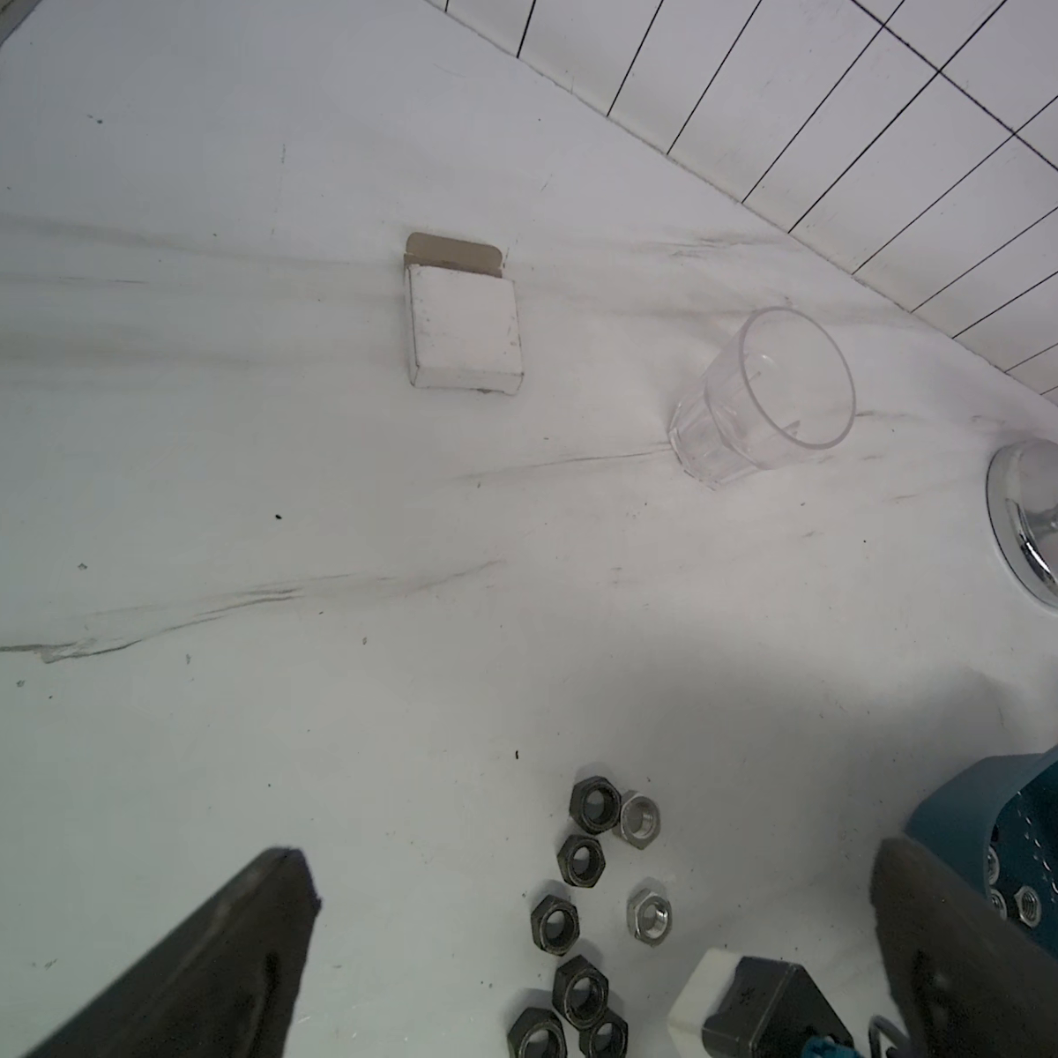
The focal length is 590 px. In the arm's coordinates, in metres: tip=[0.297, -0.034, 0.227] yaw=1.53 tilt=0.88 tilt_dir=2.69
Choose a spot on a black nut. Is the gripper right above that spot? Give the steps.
Black nut: pixel (583, 986)
Spot straight below the gripper: (372, 785)
Error right in the image ≈ 0.107 m
Error up in the image ≈ -0.088 m
Image right, in the arm's axes = (cos(yaw), sin(yaw)) = (cos(1.53), sin(1.53)) = (0.041, 0.999)
Image up, in the arm's axes = (-sin(yaw), cos(yaw)) = (-0.999, 0.041)
Move = error right × image right + error up × image up = 0.107 × (0.041, 0.999) + (-0.088) × (-0.999, 0.041) = (0.092, 0.103) m
New position = tip + move = (0.297, -0.034) + (0.092, 0.103) = (0.389, 0.069) m
Distance to move = √(0.092² + 0.103²) = 0.138 m
Lined up (within 0.02 m)? 0.138 ≥ 0.02, so no
